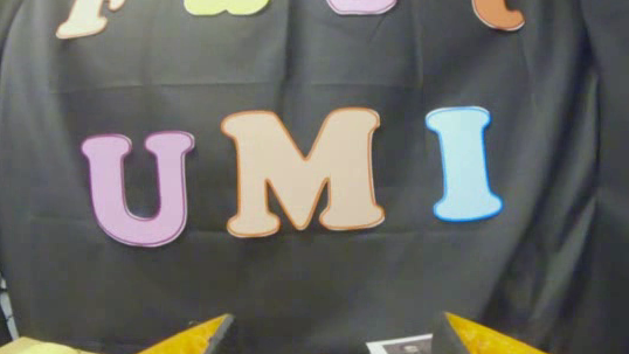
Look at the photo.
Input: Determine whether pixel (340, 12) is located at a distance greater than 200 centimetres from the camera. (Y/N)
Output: N
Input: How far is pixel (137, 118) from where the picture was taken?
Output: 94.9 centimetres
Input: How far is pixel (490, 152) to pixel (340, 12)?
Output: 61.0 centimetres
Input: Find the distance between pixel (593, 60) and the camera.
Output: 90.7 centimetres
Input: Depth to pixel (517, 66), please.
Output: 96.6 centimetres
